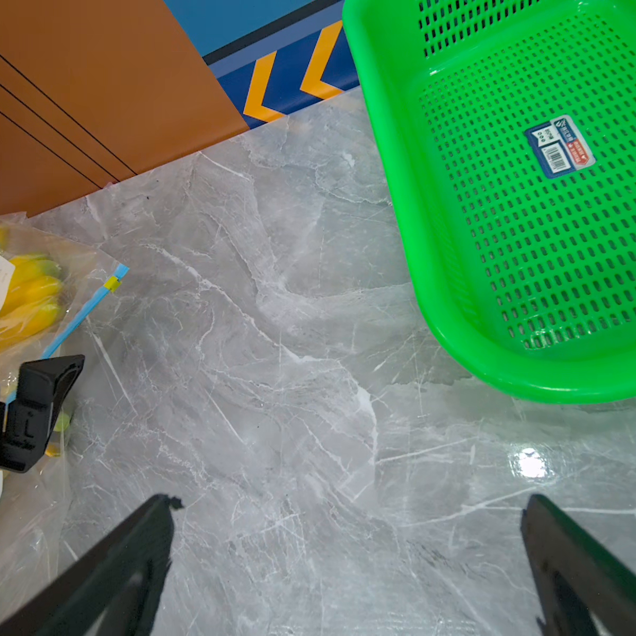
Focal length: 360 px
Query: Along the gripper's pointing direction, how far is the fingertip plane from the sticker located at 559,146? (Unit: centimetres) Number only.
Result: 25.1
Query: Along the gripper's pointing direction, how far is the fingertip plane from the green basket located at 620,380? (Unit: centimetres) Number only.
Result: 5.1
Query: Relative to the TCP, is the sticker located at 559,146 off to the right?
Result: yes
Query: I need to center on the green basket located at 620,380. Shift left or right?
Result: right
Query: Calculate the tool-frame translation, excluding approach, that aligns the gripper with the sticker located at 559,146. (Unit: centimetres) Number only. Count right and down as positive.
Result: 16.9, -7.0
